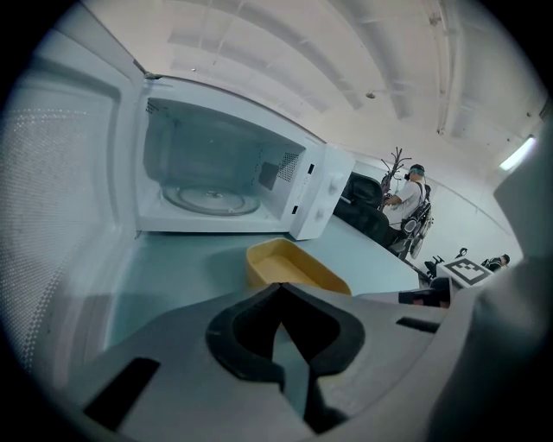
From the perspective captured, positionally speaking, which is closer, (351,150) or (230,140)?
(230,140)

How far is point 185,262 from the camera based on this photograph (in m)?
0.173

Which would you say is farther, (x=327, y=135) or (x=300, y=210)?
(x=327, y=135)

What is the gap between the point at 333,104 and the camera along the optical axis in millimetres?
3483

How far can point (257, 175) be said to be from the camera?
43.6cm

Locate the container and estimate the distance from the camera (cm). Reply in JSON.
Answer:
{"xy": [289, 265], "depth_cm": 24.2}

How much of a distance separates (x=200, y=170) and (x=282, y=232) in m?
0.330

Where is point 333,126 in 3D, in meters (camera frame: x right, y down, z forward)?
(2.017, -3.381, 3.918)

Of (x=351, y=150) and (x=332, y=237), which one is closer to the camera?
(x=332, y=237)

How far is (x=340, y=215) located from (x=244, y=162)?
0.678m

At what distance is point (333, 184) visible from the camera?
11.18 inches

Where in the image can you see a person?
(406, 195)

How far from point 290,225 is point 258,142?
31.5 cm

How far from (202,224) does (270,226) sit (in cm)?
14.8

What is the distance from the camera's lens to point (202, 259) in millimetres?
194

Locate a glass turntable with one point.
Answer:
(212, 201)

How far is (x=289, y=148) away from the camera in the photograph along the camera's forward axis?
11.63 inches

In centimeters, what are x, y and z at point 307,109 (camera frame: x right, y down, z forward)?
(111.4, -424.7, 405.9)

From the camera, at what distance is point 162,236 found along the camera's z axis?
19.4 centimetres

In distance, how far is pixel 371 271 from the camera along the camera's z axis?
33.7cm
